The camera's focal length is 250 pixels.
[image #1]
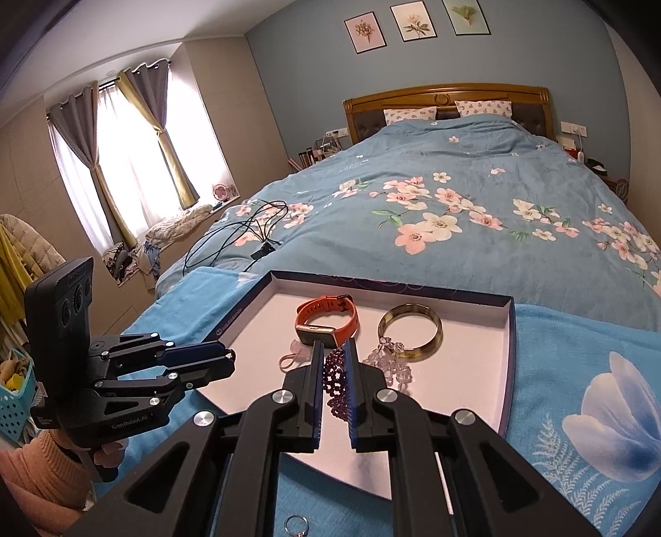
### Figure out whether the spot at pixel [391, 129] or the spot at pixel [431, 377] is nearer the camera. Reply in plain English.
The spot at pixel [431, 377], it seems.

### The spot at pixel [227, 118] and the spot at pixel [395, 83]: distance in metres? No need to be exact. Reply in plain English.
Straight line: 1.6 m.

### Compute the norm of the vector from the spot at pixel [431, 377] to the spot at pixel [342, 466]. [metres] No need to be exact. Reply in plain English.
Around 0.1 m, point to point.

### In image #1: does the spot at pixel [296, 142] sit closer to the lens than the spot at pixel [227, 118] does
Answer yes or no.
no

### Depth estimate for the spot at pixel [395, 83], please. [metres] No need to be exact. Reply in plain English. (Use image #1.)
That's 1.6 m.

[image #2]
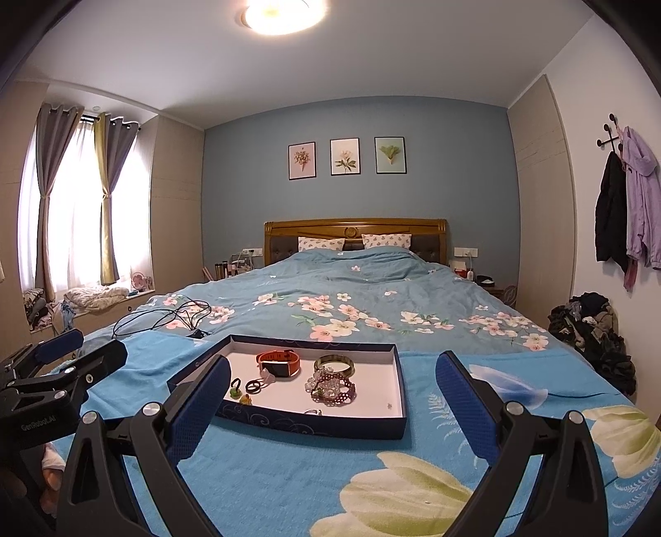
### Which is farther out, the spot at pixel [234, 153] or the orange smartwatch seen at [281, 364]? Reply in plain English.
I'd go with the spot at pixel [234, 153].

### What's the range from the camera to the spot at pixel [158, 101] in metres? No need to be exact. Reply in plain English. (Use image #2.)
Roughly 1.6 m.

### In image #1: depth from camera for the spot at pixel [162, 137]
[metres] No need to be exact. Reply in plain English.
Roughly 1.7 m from the viewpoint.

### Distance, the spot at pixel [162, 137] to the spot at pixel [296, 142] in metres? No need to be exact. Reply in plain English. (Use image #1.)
Straight line: 1.5 m.

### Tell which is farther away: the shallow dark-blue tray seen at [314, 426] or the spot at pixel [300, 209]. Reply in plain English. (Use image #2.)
That's the spot at pixel [300, 209].

